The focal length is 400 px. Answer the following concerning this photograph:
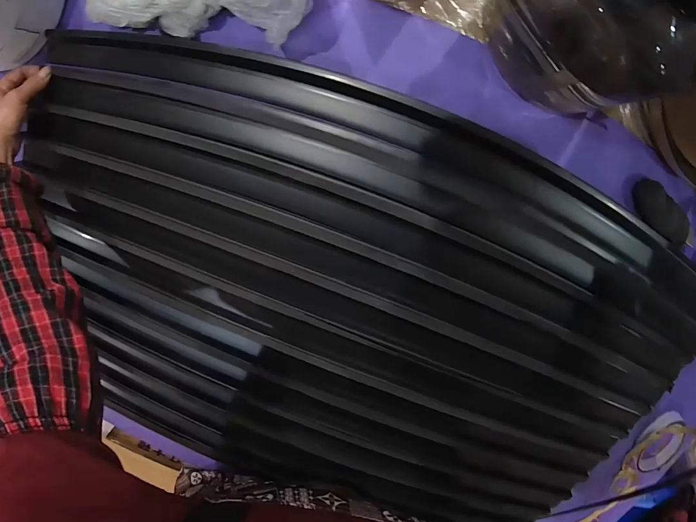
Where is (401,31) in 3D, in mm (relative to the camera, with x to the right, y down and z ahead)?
(54, -182, 282)

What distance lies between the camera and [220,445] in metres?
0.442

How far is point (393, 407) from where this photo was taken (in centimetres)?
37.8

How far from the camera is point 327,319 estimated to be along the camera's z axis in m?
0.357

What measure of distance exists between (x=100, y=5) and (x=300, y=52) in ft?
0.546

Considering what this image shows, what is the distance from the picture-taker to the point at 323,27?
28.5cm

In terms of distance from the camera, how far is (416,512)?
0.419 m

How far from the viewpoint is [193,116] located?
0.307 metres

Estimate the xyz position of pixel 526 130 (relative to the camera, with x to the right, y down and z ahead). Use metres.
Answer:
(0.153, -0.105, 0.295)

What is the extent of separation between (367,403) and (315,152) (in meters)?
0.241

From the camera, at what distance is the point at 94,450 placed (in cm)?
19.2

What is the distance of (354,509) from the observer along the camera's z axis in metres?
0.242

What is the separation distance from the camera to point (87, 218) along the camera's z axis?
1.140 feet

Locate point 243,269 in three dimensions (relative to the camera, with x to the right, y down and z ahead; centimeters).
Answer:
(-9.4, 0.8, 35.1)
